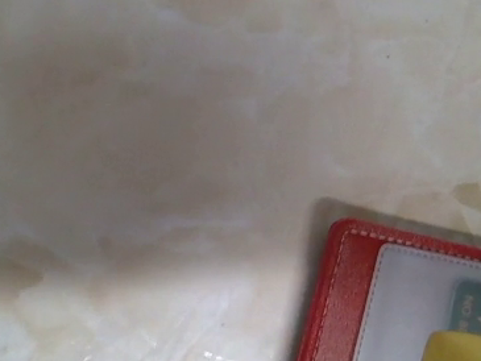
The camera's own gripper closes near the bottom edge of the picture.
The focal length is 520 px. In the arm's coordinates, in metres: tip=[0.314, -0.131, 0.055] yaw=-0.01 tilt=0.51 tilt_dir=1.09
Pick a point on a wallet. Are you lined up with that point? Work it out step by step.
Wallet: pixel (393, 286)
Where the gripper would land: (135, 294)
Offset right in the picture ~ 0.070 m
Offset up in the picture ~ 0.001 m
Picture right, in the arm's axes = (cos(yaw), sin(yaw)) = (cos(-0.01), sin(-0.01)) = (1.000, -0.010)
Picture up, in the arm's axes = (-sin(yaw), cos(yaw)) = (0.010, 1.000)
Move = offset right * picture right + offset up * picture up = 0.070 * (1.000, -0.010) + 0.001 * (0.010, 1.000) = (0.070, 0.000) m
New position = tip + move = (0.314, -0.131) + (0.070, 0.000) = (0.384, -0.131) m
Length of the move = sqrt(0.070**2 + 0.000**2) = 0.070 m
Lined up (within 0.02 m)? 0.070 >= 0.02, so no
